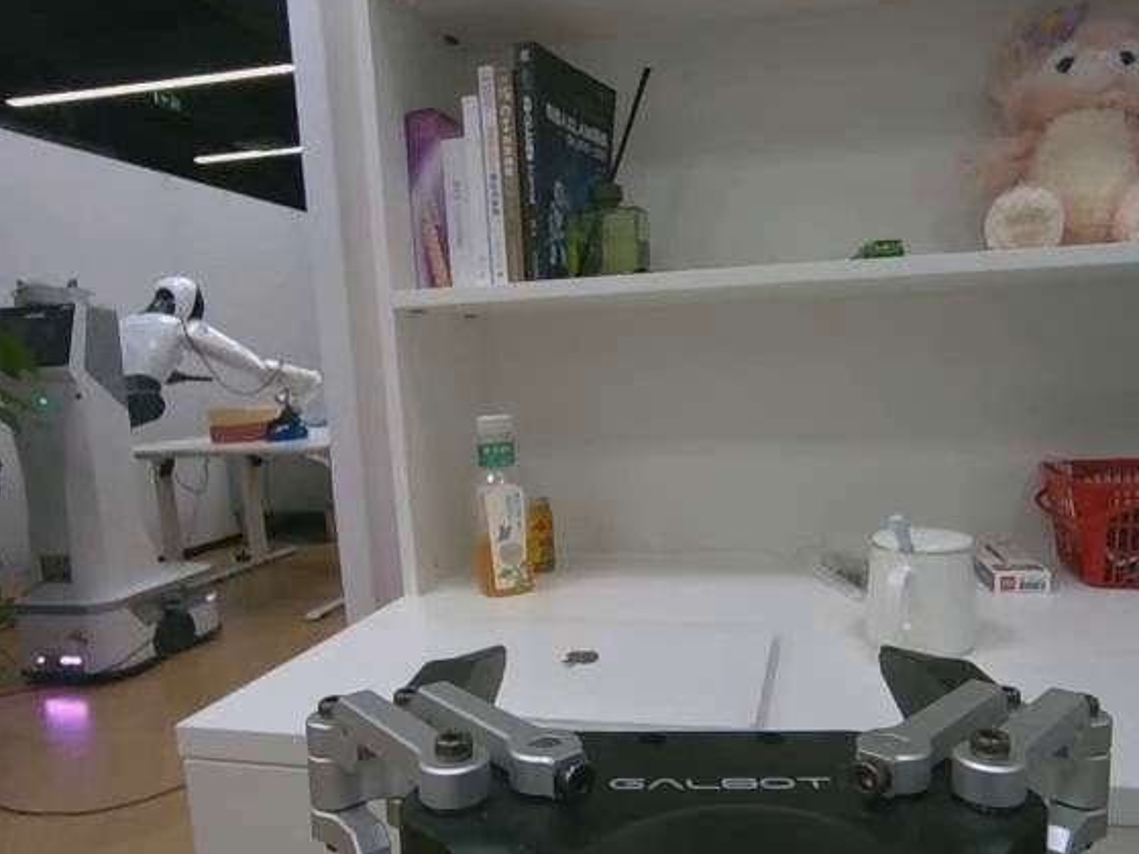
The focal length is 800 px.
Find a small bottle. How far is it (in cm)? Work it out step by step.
Location: (606, 233)
Edges: (567, 228), (646, 228)
Span in pixels = 646 - 567 = 79 px
Real span ~ 9.3 cm
Depth = focal length * real span / span in pixels = 800 * 9.3 / 79 = 94.2 cm
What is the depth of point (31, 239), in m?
3.95
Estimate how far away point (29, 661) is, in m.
2.73
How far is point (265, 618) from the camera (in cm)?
341.7
